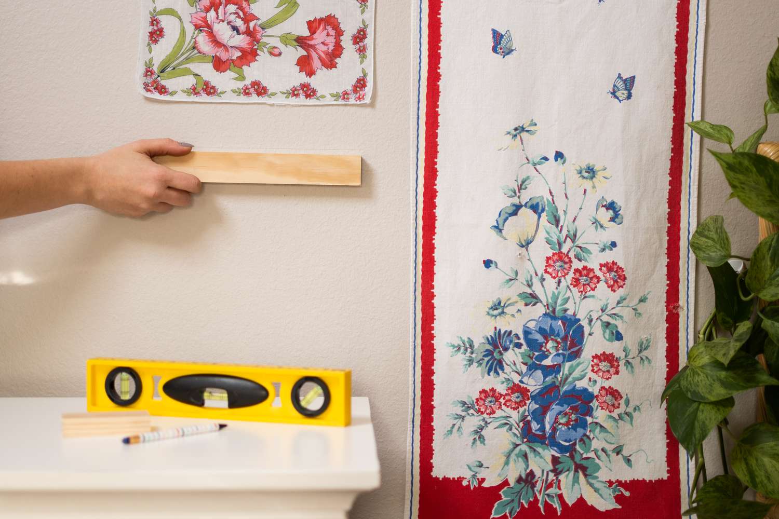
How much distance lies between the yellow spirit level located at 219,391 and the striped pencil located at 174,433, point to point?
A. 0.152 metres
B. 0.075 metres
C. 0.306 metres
B

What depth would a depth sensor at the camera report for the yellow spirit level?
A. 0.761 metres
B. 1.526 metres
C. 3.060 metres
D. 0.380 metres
A

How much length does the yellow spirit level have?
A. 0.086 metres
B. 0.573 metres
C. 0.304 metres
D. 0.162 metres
C

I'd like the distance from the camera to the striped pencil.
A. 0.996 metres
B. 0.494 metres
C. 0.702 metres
C

